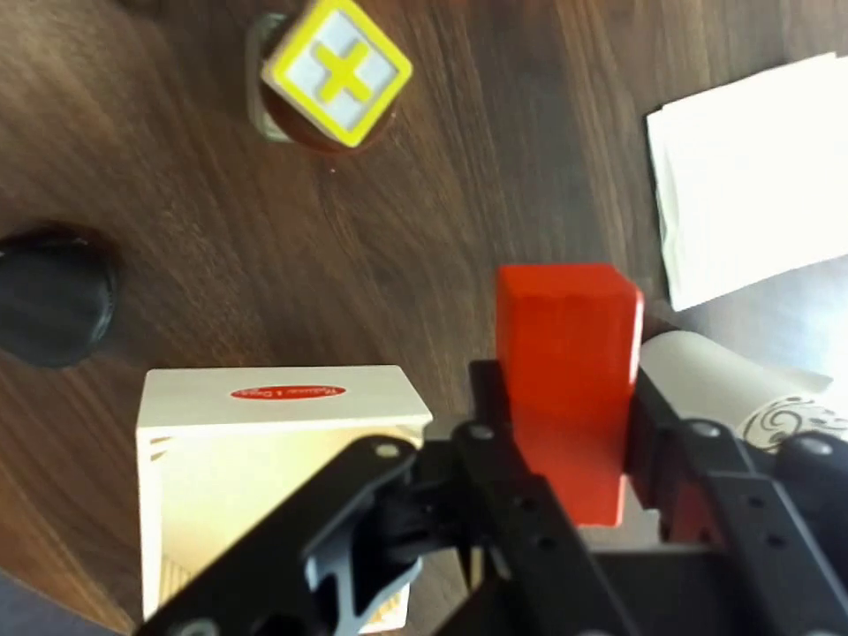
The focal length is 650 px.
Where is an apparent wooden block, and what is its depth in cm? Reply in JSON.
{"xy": [337, 70], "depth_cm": 16.9}
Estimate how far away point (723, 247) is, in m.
0.412
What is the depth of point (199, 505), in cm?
35.8
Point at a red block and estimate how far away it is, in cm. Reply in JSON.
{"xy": [568, 339], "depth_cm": 14.3}
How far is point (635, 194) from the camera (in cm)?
38.2
